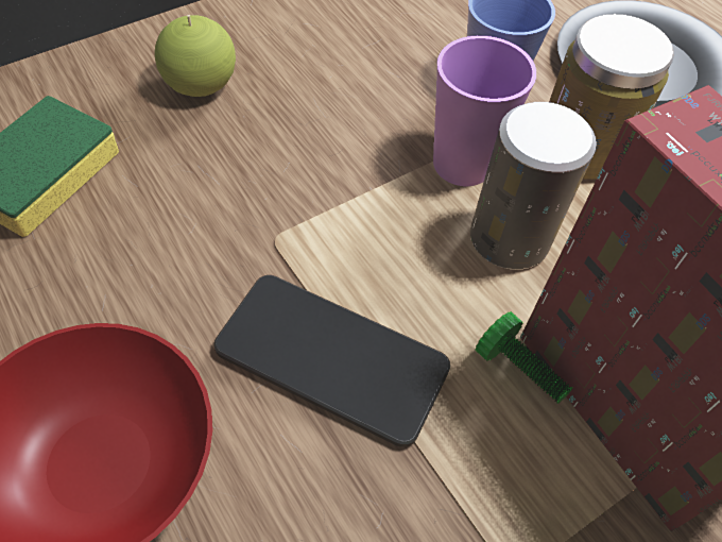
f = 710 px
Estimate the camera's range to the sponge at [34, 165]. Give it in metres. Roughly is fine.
Around 0.57 m
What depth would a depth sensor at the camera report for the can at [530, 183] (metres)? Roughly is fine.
Around 0.48 m
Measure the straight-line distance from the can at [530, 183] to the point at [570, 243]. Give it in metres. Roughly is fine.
Around 0.07 m
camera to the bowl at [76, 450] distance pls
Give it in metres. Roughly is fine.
Around 0.47 m
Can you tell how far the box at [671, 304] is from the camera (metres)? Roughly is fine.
Around 0.38 m
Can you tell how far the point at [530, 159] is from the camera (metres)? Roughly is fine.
Around 0.47 m
